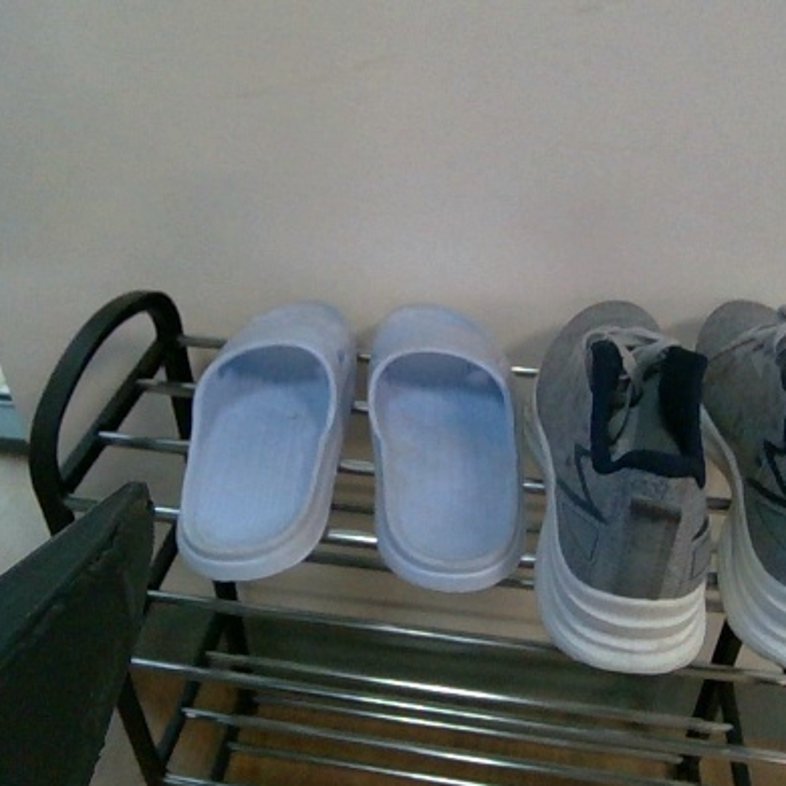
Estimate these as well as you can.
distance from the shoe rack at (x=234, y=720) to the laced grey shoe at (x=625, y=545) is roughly 23.5 inches
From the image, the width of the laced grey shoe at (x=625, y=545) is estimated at 2.9 inches.
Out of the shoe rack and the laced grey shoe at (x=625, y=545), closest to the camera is the laced grey shoe.
